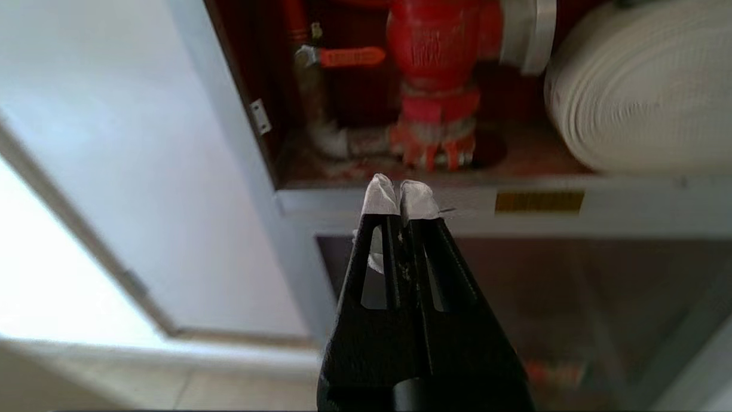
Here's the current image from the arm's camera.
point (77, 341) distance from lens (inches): 58.9
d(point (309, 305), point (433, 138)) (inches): 14.2
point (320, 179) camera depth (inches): 20.5
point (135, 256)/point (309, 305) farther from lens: point (135, 256)
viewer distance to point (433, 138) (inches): 18.1
